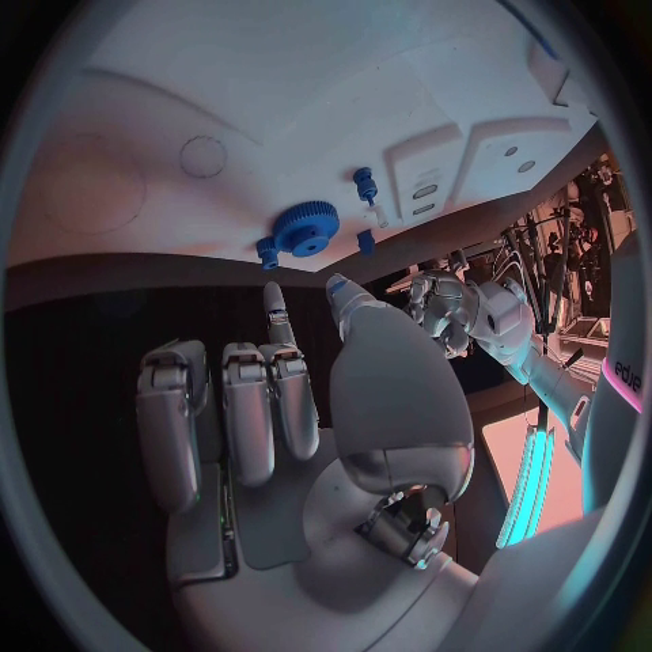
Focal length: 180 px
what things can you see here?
i can see two robotic hands, a few blue plastic parts including a gear, a pale board, a glowing cyan light and a cluttered background.
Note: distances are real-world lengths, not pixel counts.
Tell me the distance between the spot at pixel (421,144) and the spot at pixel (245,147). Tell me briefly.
Approximately 10.5 centimeters.
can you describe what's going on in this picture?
a grey robotic hand is reaching toward a pale surface with some blue plastic parts on it, seen through a round fisheye view. another robotic hand and arm show up on the right, near a glowing cyan light. the background on the right is cluttered and has a reddish tint.
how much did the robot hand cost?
there's no way to tell the price from the photo.
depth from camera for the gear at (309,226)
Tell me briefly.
Maybe 14.2 centimeters.
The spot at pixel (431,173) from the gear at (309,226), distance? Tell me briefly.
Straight line: 10.5 centimeters.
